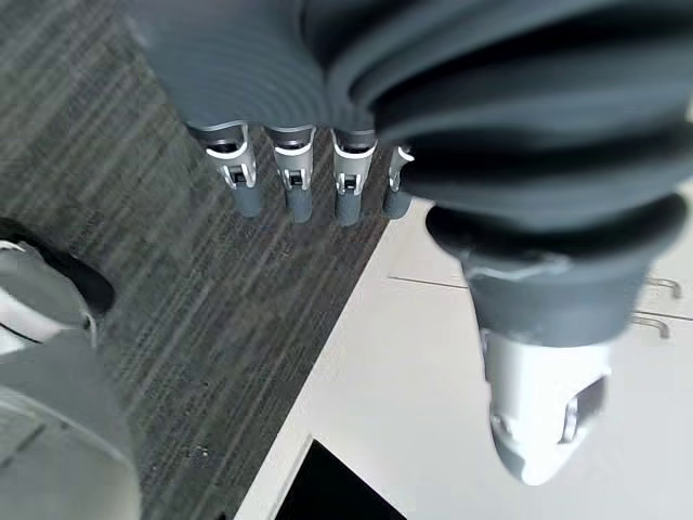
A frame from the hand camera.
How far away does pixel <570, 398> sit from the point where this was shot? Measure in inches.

Looks like 2.5 in.

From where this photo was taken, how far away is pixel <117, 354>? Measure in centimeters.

Maybe 56.7 cm.

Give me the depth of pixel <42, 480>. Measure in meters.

It's 0.128 m away.

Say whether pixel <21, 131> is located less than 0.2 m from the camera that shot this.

no

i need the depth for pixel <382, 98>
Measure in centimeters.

6.2 cm, roughly.

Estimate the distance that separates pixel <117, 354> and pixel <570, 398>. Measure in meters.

Roughly 0.674 m in a straight line.

